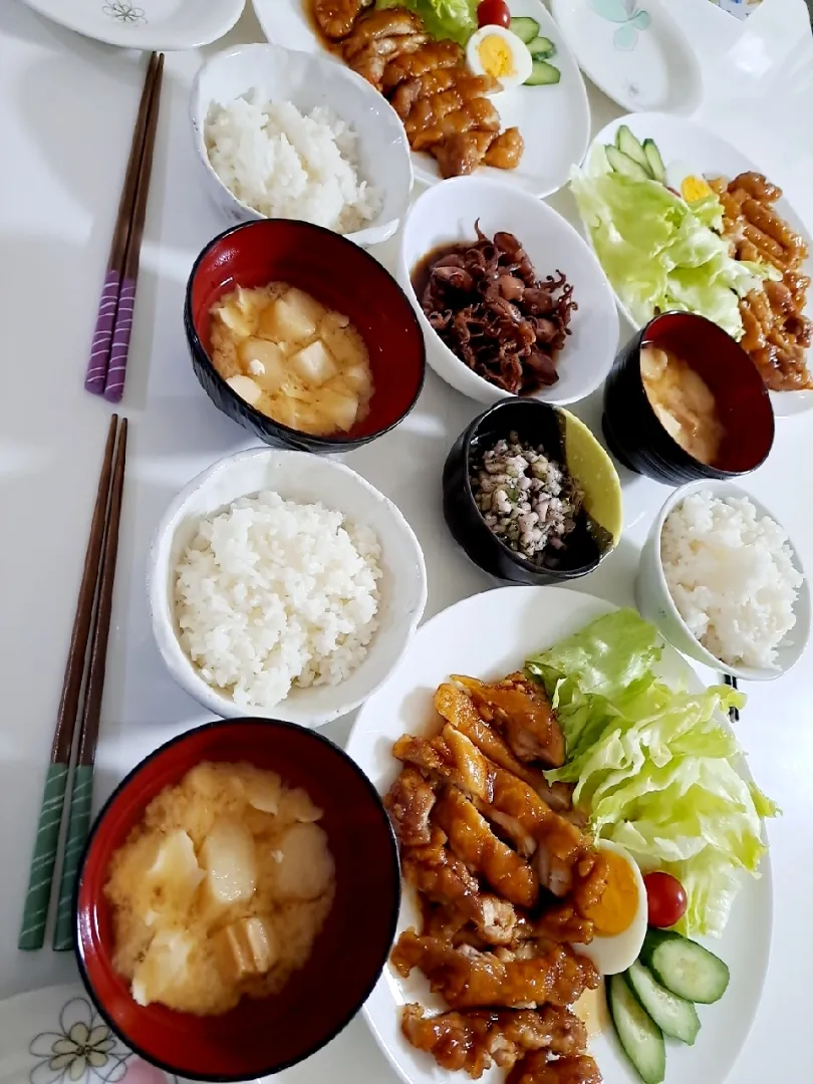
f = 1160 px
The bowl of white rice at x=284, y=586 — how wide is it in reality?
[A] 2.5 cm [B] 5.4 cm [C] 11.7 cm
[C]
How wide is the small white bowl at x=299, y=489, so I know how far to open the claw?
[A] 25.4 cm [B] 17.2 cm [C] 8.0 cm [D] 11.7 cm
[D]
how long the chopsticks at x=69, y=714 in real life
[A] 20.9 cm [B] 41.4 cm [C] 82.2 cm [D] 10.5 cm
[A]
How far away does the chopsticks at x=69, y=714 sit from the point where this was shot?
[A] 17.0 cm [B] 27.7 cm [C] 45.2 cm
[C]
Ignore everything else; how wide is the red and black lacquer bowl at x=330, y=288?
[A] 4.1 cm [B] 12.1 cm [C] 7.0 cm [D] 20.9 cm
[B]
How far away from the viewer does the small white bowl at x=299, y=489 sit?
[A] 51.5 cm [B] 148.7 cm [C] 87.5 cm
[A]
